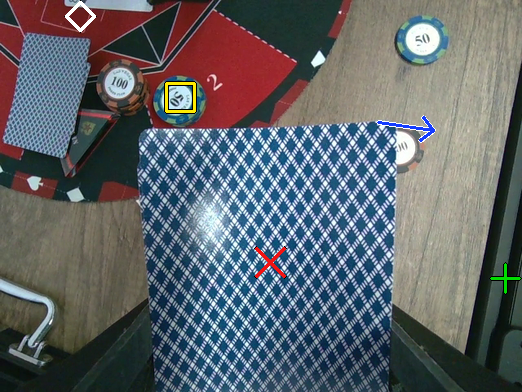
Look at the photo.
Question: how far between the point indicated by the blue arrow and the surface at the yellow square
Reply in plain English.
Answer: Roughly 20.5 centimetres in a straight line.

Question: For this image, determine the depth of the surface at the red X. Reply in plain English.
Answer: The camera is 7.3 centimetres from the surface at the red X.

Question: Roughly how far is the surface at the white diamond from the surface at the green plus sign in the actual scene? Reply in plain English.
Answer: About 42.1 centimetres, straight-line.

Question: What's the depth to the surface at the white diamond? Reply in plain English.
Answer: Around 28.7 centimetres.

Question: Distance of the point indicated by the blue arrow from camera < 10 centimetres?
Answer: Nope

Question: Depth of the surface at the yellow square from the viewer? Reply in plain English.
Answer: 25.9 centimetres, roughly.

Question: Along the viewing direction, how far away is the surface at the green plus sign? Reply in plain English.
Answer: It's 24.3 centimetres away.

